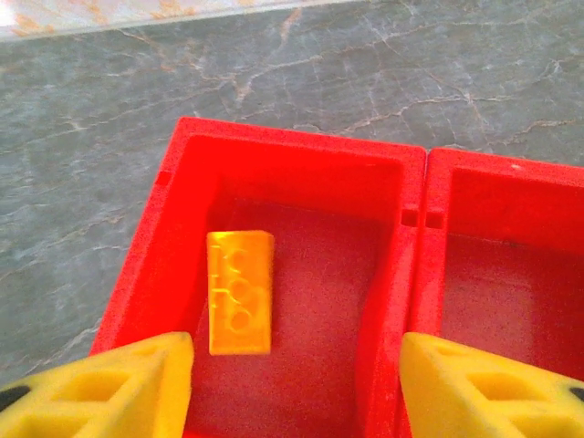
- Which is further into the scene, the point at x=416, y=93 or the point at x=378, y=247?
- The point at x=416, y=93 is more distant.
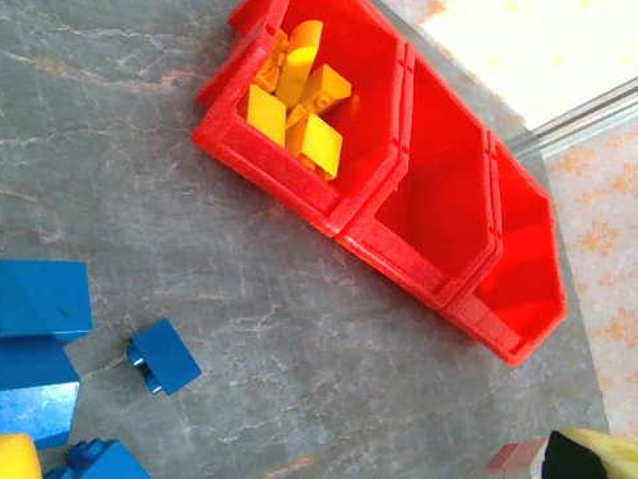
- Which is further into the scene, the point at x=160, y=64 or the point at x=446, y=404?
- The point at x=446, y=404 is more distant.
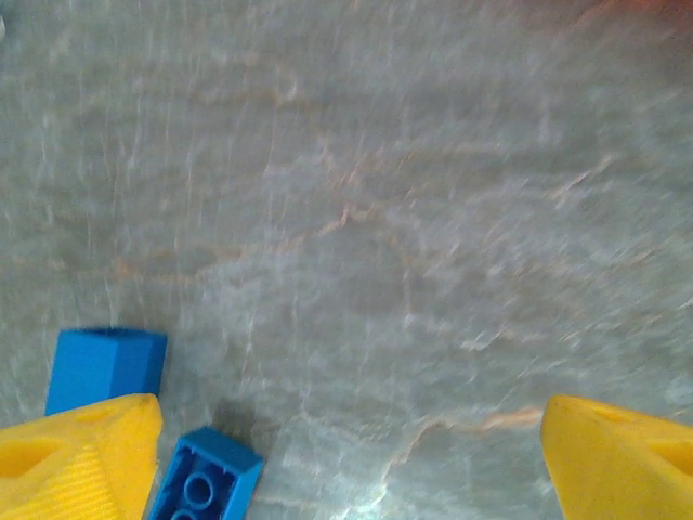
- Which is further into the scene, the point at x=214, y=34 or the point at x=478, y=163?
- The point at x=214, y=34 is more distant.
